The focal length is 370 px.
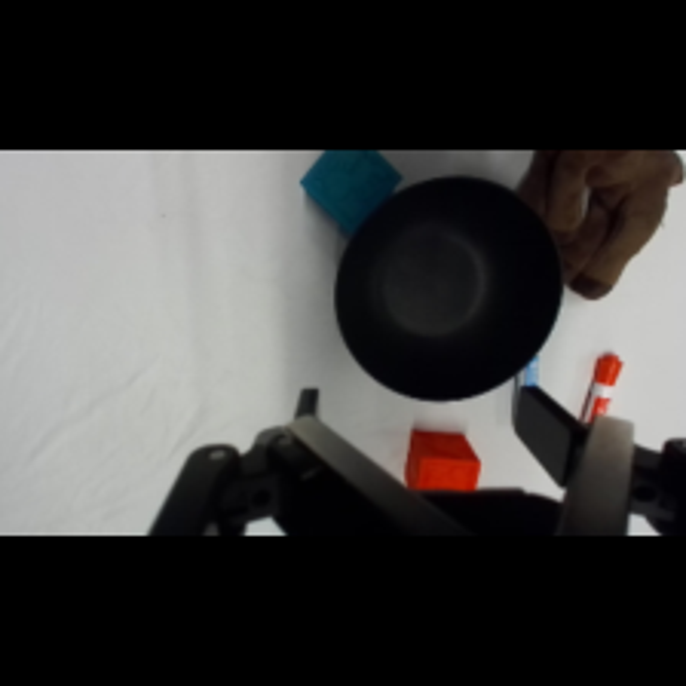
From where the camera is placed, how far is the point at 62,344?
36.0 centimetres

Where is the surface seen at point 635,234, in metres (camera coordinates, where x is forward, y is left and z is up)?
(0.296, -0.233, 0.091)

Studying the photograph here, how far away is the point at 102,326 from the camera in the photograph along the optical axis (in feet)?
1.168

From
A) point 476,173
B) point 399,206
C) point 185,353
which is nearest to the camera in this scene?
point 399,206

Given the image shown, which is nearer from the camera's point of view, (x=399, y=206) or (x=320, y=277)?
(x=399, y=206)

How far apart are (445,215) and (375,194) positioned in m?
0.076

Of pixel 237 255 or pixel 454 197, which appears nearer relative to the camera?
pixel 454 197

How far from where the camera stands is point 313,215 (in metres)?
0.332

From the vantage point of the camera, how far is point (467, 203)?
298 millimetres

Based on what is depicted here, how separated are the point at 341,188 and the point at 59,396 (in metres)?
0.345

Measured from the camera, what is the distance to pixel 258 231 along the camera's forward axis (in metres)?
0.335

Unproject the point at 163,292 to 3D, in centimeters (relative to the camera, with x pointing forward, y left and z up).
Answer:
(34.8, 17.0, 5.2)

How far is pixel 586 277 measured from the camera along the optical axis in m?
0.318

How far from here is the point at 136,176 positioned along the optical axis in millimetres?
322

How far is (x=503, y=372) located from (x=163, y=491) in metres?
0.367

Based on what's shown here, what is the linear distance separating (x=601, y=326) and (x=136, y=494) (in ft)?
1.673

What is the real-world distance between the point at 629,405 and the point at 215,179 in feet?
1.500

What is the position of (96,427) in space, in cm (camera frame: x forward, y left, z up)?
(38.2, 25.6, -8.2)

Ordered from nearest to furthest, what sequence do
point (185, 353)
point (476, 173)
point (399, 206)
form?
point (399, 206), point (476, 173), point (185, 353)

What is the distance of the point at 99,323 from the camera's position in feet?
1.165

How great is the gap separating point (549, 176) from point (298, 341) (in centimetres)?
26.0

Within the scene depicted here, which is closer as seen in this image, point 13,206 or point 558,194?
point 558,194

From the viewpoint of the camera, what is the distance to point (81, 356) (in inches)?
14.31
